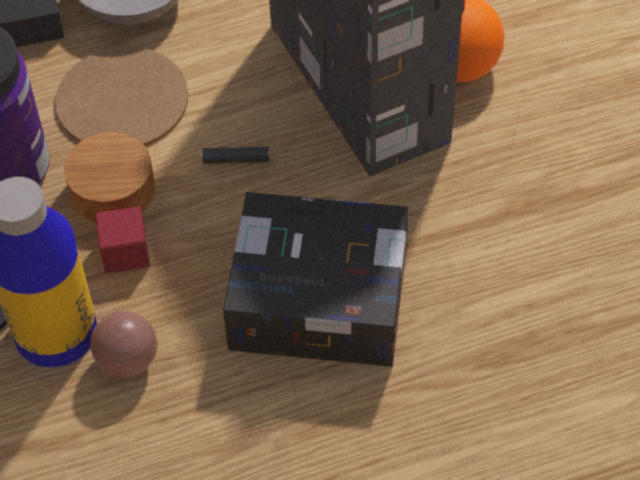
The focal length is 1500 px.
Q: Say the depth of the battery at pixel column 235, row 155. Round it.
A: Along the camera's viewing axis, the battery at pixel column 235, row 155 is 99 centimeters out.
Q: Say the depth of the bottle at pixel column 42, row 278. Round it.
A: Along the camera's viewing axis, the bottle at pixel column 42, row 278 is 83 centimeters out.
Q: Say the depth of the block at pixel column 122, row 240. Round it.
A: Along the camera's viewing axis, the block at pixel column 122, row 240 is 93 centimeters out.
Q: Say the depth of the spot at pixel column 408, row 31. Round it.
A: Along the camera's viewing axis, the spot at pixel column 408, row 31 is 89 centimeters out.
Q: Say the depth of the cylinder at pixel column 109, row 174. Round it.
A: Along the camera's viewing axis, the cylinder at pixel column 109, row 174 is 96 centimeters out.
